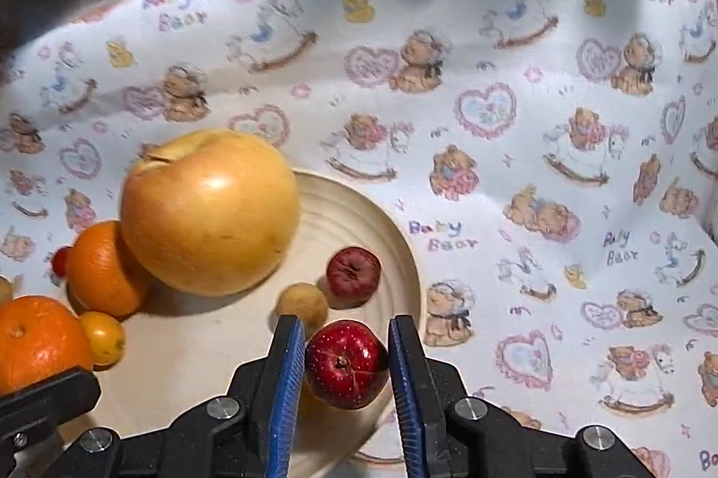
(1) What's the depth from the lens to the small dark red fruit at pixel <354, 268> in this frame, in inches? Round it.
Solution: 7 in
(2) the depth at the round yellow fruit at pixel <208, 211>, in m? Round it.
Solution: 0.16 m
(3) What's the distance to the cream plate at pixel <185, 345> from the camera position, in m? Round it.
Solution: 0.19 m
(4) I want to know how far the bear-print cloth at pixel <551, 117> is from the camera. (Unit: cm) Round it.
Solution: 21 cm
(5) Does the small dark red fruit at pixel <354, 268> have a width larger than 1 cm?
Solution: yes
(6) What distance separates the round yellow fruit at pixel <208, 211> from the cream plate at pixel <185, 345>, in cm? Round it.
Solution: 7 cm
